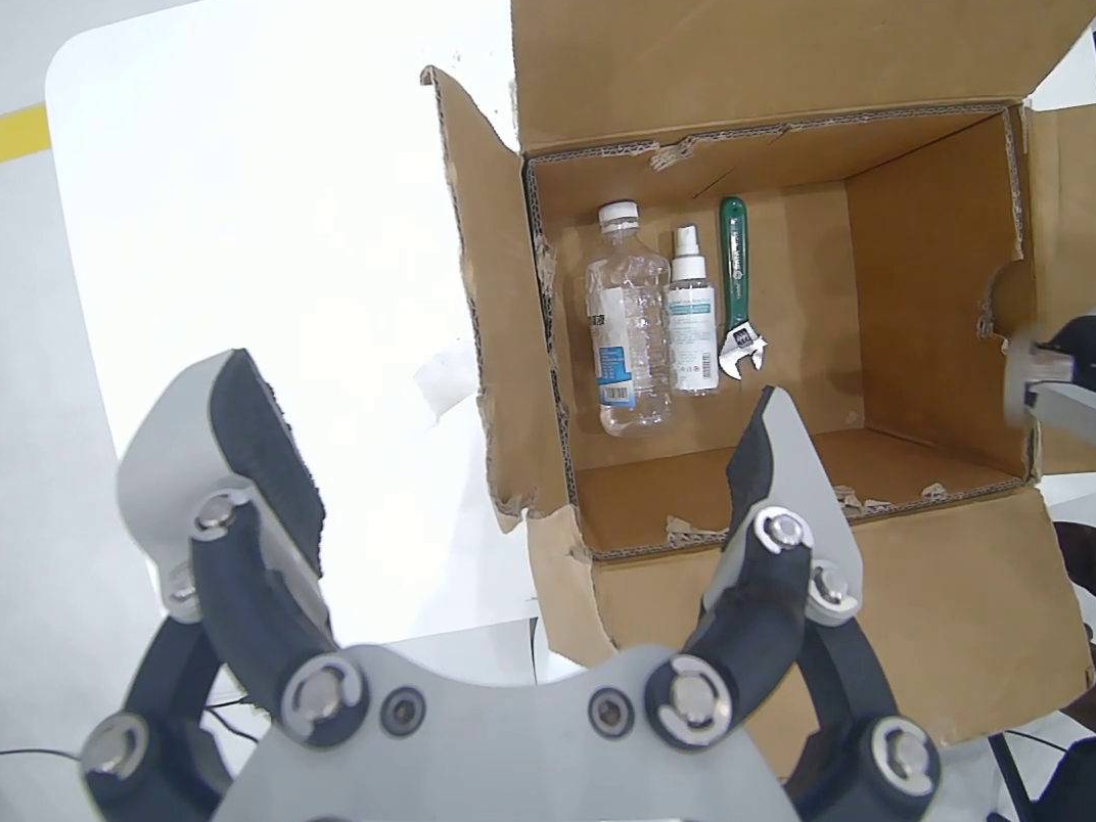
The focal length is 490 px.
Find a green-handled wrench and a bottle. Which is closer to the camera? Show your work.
Green-handled wrench: pixel (740, 338), depth ~ 43.2 cm
Bottle: pixel (627, 282), depth ~ 38.3 cm
Depths: 38.3 < 43.2
Answer: bottle
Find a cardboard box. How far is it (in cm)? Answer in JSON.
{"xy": [827, 38], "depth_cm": 22.0}
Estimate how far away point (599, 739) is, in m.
0.059
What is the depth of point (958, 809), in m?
1.153
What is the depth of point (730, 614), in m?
0.076
